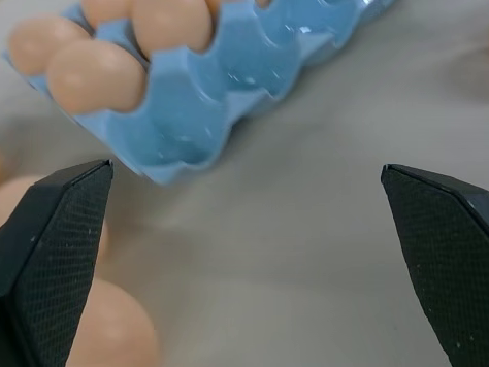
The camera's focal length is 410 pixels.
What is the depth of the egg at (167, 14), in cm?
18.4
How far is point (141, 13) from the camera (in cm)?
17.7
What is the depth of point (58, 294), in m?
0.069
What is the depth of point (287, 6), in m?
0.200
